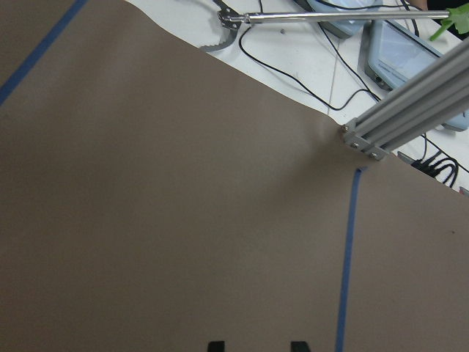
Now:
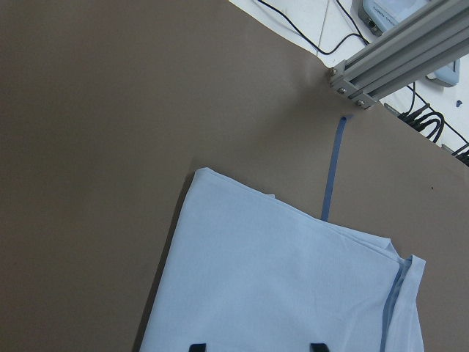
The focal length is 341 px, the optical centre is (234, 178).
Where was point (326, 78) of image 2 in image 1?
[339, 134]
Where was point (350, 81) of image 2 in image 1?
[362, 136]
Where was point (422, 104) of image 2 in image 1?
[435, 150]
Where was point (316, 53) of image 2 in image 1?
[328, 111]
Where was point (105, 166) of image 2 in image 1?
[143, 227]
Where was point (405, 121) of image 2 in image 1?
[419, 168]
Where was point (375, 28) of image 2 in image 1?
[382, 82]
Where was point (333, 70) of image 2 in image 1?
[345, 127]
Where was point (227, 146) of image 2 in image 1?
[250, 202]
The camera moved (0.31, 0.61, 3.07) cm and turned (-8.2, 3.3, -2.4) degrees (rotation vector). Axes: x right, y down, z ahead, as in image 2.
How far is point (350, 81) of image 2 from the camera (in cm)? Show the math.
Same point in image 1: (362, 136)
Lens distortion: small
Corrected for the turn = (362, 136) rotated by (8.2, -3.3, 2.4) degrees = (346, 92)
Parallax in y = 92 - 81 = 11 px
Pixels from centre = 92 - 178 = -86 px
Depth = (focal length * move down - pixels from centre * move ahead) / parallax = (341 * 0.61 - (-86) * 3.07) / 11 = (208.01 - (-264.02)) / 11 = 472.03 / 11 = 42.9 cm
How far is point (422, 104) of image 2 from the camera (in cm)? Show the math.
Same point in image 1: (435, 150)
Lens distortion: small
Corrected for the turn = (435, 150) rotated by (8.2, -3.3, 2.4) degrees = (415, 110)
Parallax in x = 415 - 422 = -7 px, too small to triangulate
Depth ≈ 73.3 cm
